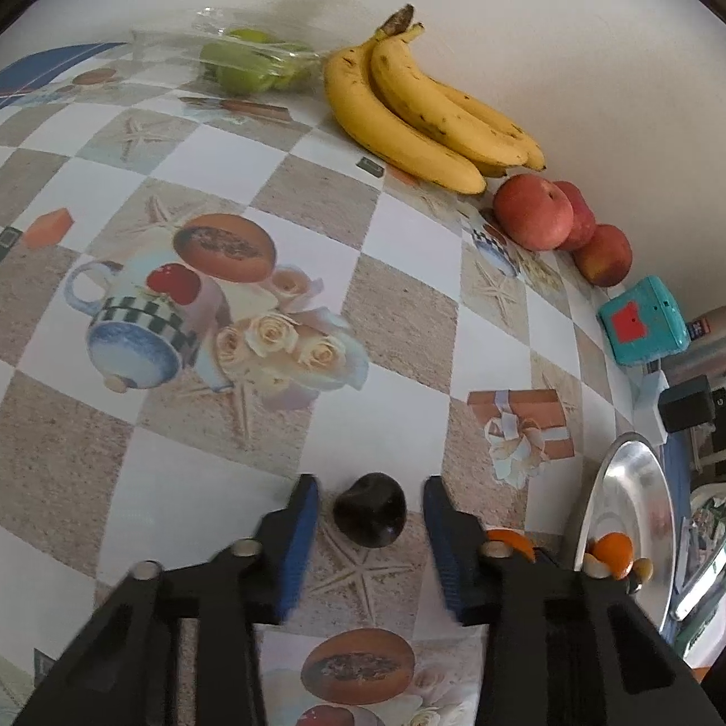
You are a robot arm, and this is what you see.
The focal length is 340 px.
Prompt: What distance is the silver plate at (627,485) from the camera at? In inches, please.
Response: 9 inches

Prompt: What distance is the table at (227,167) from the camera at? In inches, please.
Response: 6 inches

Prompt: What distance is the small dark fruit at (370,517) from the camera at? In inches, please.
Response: 4 inches

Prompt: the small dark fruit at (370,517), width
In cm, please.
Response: 3 centimeters

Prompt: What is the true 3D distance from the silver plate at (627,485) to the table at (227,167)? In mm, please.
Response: 385 millimeters

